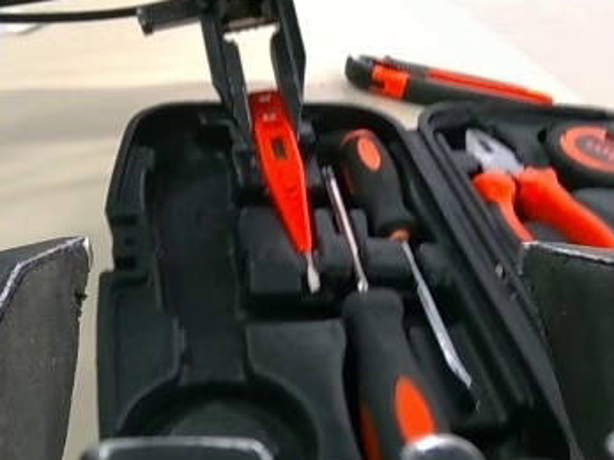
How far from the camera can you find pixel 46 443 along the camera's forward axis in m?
0.076

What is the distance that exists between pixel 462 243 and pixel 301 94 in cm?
10.5

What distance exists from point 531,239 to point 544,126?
0.135 m

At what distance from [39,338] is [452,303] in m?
0.214

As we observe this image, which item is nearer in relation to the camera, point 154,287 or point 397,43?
point 154,287

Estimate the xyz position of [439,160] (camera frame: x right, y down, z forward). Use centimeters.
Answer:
(6.3, -3.4, 34.0)

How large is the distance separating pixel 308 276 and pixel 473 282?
0.063 metres

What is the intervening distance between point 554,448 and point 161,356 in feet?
0.411

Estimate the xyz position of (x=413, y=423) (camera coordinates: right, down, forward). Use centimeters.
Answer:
(3.2, 5.8, 21.1)

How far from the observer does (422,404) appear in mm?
218

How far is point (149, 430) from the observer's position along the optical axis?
20.6 centimetres

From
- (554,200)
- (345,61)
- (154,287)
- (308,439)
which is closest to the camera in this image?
(308,439)

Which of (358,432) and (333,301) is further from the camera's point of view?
(333,301)

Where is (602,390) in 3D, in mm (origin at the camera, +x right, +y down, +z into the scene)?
(34, 18, 81)

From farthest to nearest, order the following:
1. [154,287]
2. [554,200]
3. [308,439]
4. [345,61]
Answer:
[345,61] → [554,200] → [154,287] → [308,439]

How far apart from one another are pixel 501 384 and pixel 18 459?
0.642 feet

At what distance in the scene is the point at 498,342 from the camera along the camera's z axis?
0.249 m

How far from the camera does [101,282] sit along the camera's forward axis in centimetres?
24.4

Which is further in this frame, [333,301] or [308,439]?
[333,301]

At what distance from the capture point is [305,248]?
27.9 centimetres

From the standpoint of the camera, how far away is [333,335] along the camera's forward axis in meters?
0.240

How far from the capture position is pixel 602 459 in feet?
0.170

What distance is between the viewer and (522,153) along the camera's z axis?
36.8 centimetres
